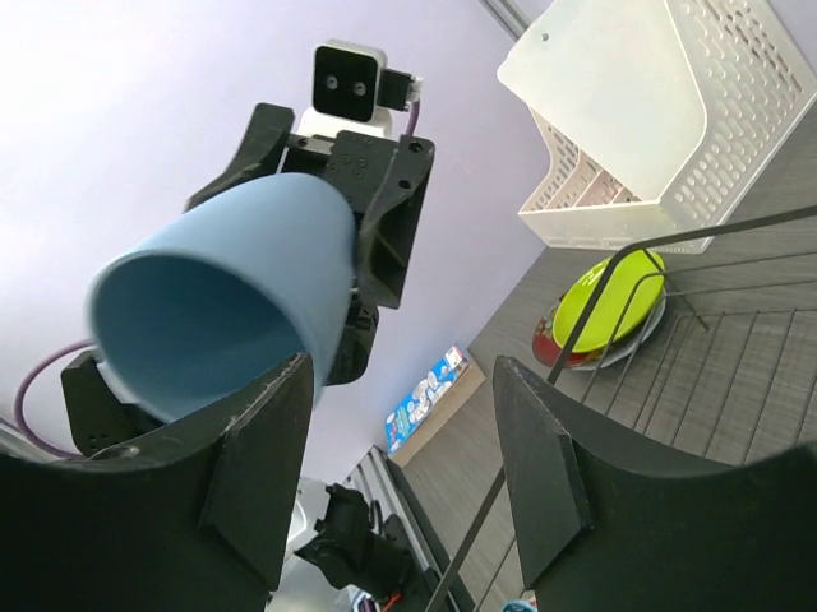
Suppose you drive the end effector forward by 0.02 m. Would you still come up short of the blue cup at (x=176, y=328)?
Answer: yep
